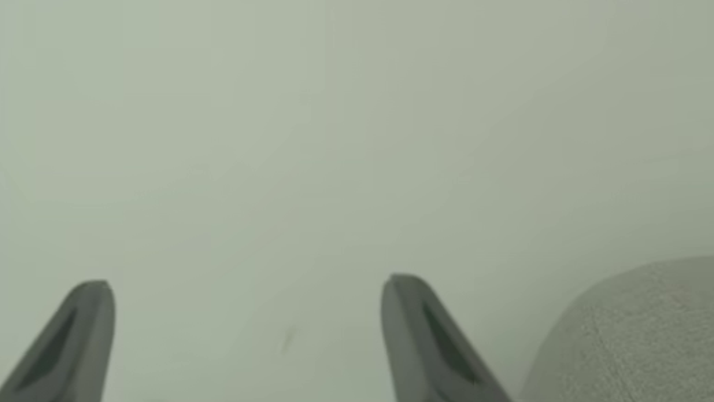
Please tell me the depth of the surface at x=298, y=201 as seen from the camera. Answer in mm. It's about 595 mm away.
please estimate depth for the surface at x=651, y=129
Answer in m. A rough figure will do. The surface at x=651, y=129 sits about 0.56 m away.
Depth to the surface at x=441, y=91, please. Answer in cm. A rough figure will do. 55 cm or so.
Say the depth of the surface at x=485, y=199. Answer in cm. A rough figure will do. Somewhere near 59 cm.
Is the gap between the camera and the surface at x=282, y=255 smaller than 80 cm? Yes
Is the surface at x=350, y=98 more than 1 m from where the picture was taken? No
